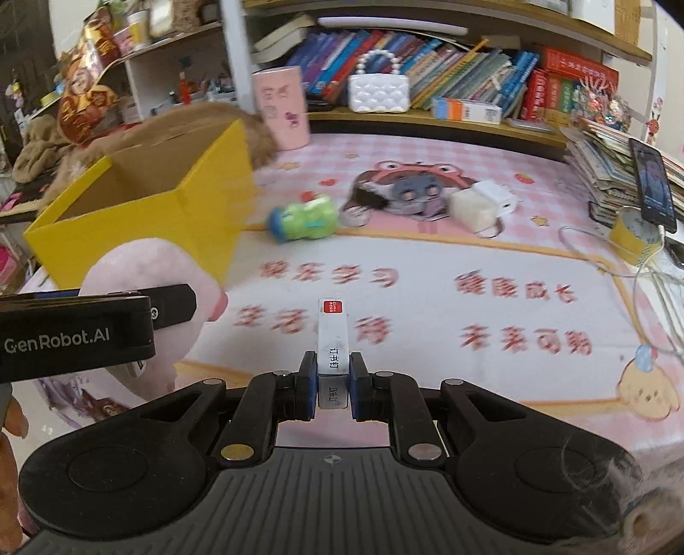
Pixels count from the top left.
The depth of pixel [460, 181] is 442 millimetres.
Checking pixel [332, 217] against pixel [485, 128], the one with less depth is pixel [332, 217].
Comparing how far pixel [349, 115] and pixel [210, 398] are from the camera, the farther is pixel [349, 115].
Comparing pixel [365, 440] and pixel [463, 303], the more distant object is pixel [463, 303].
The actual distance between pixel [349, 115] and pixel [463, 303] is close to 509 millimetres.
